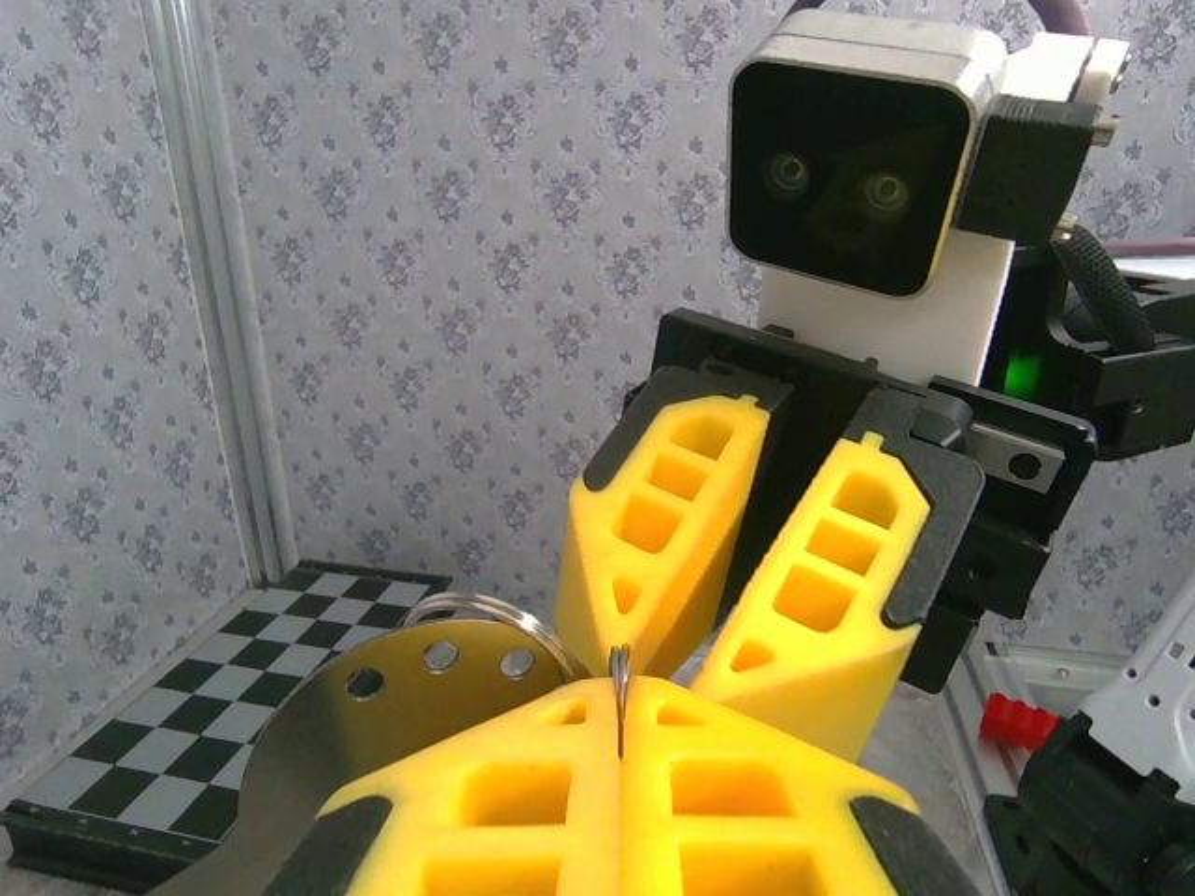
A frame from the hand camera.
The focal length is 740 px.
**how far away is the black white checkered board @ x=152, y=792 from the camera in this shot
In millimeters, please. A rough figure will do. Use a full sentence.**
The estimated depth of the black white checkered board @ x=152, y=792 from the camera is 507 millimeters.

